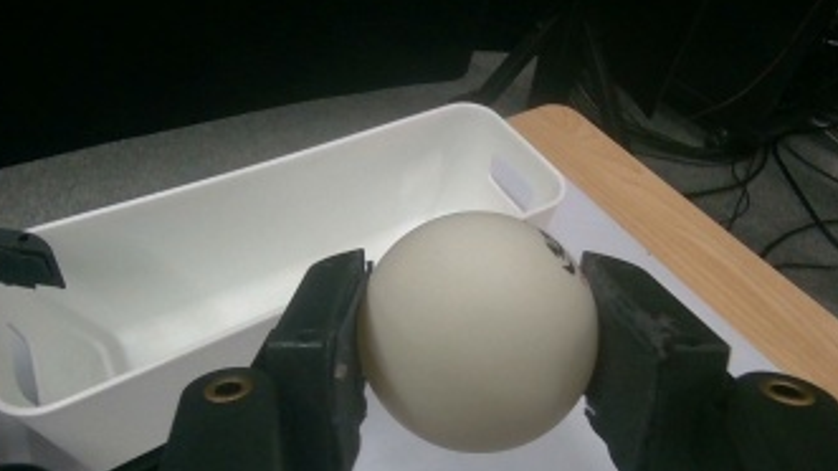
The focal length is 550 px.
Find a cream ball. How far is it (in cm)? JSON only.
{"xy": [477, 332], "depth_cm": 7.9}
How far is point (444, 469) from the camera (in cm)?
29.2
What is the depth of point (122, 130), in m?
1.182
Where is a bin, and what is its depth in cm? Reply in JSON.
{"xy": [262, 219], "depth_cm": 31.6}
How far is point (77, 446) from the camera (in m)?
0.230
